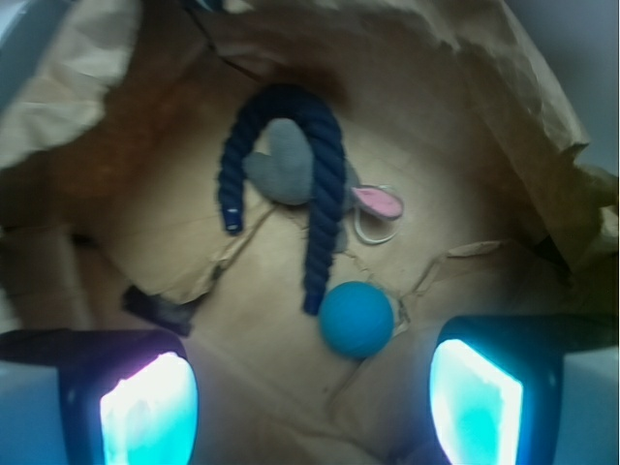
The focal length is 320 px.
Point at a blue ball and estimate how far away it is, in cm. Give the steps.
Location: (357, 318)
Edge pixels: (322, 302), (391, 337)
Apparent size = sqrt((391 - 322)^2 + (337 - 302)^2) = 77 px
Actual size: about 4.1 cm
Distance from the camera = focal length * actual size / apparent size = 320 * 4.1 / 77 = 17.0 cm
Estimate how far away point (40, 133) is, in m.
0.106
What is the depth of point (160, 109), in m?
0.208
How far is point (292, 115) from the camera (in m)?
0.171
